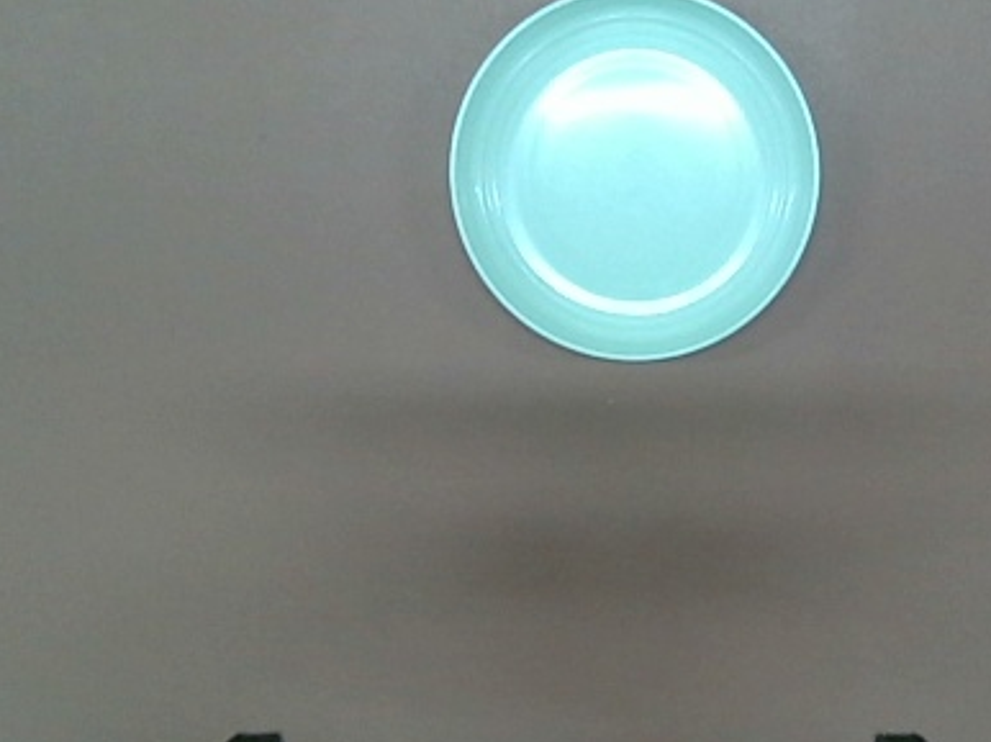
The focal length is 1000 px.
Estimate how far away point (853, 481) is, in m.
0.587
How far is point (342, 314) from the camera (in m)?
0.565
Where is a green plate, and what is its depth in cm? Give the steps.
Pixel: (632, 168)
Opposite edges: (450, 173), (817, 173)
Apparent span = 817 − 450 = 367 px
Physical span ≈ 19.6 cm
Distance from the camera = focal length × physical span ÷ apparent span = 1000 × 19.6 ÷ 367 = 53.4 cm
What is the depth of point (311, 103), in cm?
54.2
